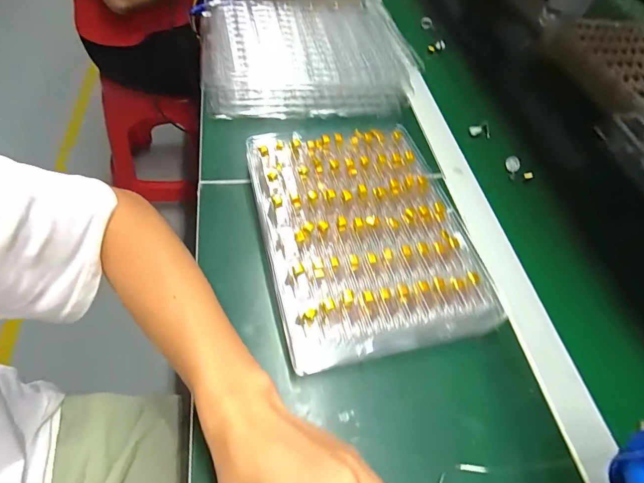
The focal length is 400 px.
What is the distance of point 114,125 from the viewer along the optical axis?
3.622 feet

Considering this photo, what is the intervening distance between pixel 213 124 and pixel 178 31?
52.8 centimetres

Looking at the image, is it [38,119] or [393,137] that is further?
[38,119]

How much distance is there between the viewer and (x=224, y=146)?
21.65 inches

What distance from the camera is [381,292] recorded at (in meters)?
0.357

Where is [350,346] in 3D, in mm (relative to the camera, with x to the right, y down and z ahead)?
(23, 88, 341)

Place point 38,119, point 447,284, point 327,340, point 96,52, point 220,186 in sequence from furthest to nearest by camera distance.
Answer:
point 38,119
point 96,52
point 220,186
point 447,284
point 327,340

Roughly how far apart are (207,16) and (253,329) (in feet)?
1.641

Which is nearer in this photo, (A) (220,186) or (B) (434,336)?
(B) (434,336)

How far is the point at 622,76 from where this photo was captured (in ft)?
2.079

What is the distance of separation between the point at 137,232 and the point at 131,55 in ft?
2.733

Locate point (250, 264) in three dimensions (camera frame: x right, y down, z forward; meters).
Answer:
(-0.073, 0.023, 0.401)

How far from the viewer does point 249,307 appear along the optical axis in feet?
1.203

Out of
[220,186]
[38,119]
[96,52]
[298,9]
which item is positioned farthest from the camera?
[38,119]

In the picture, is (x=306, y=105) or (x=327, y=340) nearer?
(x=327, y=340)

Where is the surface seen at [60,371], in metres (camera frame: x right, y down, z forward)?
(-0.345, 0.172, 0.518)

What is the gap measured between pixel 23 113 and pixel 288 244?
116.4 cm

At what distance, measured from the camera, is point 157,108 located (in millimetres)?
1059

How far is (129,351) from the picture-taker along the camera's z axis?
553 millimetres

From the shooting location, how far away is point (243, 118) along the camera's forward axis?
0.525 metres

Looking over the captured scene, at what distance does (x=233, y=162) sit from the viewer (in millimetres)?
568

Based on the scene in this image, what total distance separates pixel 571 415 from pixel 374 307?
7.18 inches

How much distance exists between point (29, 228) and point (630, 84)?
2.581 ft
